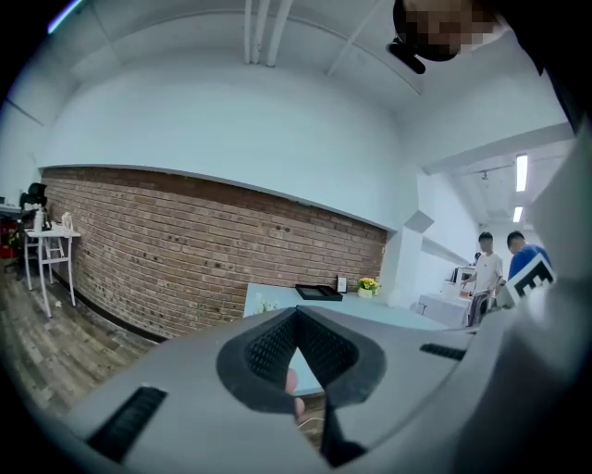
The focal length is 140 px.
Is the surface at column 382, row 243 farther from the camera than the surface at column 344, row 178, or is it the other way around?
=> The surface at column 382, row 243.
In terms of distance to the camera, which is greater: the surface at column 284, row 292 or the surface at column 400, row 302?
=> The surface at column 400, row 302.
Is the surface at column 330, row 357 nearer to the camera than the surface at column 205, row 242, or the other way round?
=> The surface at column 330, row 357.
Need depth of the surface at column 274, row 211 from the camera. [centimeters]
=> Approx. 104.8 centimetres.
